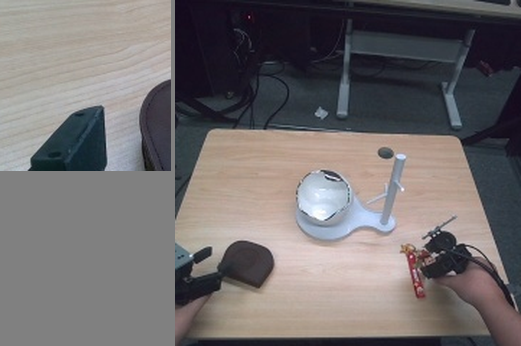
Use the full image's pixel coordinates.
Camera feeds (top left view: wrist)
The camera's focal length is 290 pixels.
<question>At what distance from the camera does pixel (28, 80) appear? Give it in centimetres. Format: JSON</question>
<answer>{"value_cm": 20.8}</answer>
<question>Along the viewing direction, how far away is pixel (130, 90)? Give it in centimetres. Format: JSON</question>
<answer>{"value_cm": 19.3}</answer>
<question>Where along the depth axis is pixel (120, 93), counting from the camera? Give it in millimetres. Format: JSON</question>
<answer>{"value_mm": 192}</answer>
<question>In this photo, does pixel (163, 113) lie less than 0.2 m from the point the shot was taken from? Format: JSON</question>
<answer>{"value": true}</answer>
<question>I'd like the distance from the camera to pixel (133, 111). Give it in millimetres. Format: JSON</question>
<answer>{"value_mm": 180}</answer>
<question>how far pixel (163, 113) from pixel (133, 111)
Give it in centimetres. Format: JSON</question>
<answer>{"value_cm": 4.0}</answer>
